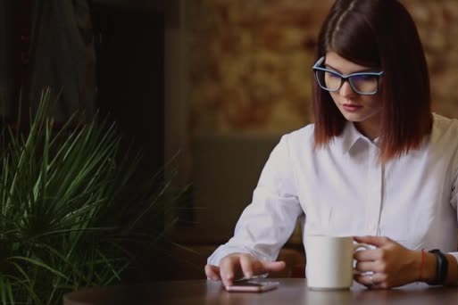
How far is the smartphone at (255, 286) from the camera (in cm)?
248.1
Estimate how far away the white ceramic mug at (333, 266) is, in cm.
243.4
